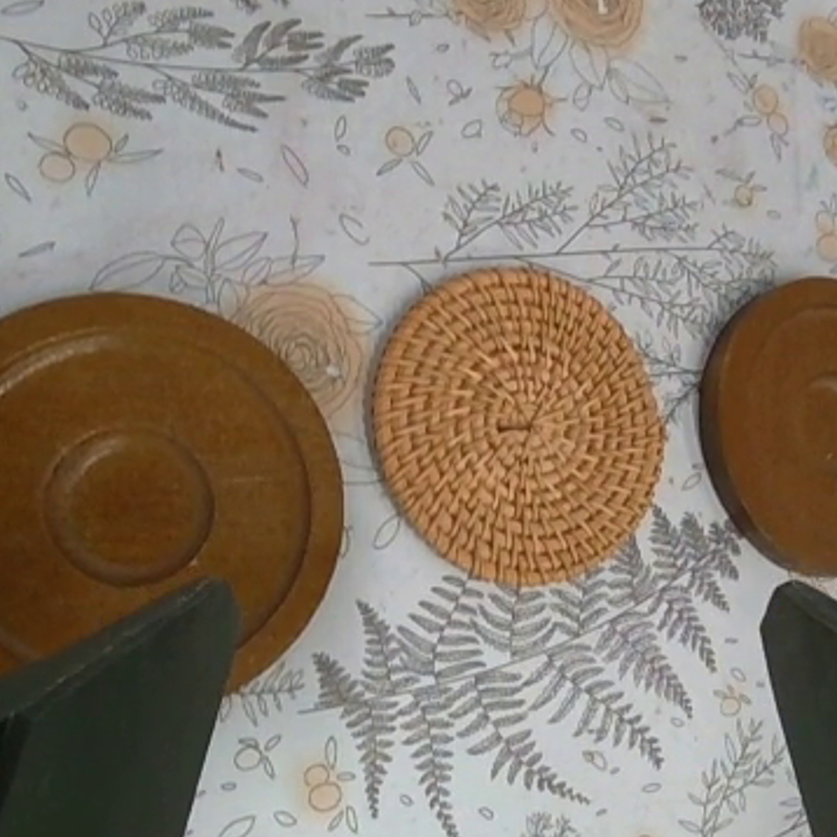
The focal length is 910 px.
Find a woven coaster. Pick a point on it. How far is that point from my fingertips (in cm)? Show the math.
Where the fingertips would meet: at (498, 601), depth ≈ 14.9 cm
Woven coaster: at (517, 417), depth ≈ 28.1 cm
Ahead = object depth − fingertip depth = 28.1 − 14.9 = 13.2 cm
Right of the fingertips ≈ 0.3 cm
Down from the fingertips ≈ -4.0 cm
Distance = √(ahead² + right² + down²) = √(13.2² + 0.3² + (-4.0)²) = 13.8 cm
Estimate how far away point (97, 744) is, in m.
0.101
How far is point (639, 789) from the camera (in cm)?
29.2
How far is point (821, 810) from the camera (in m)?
0.125
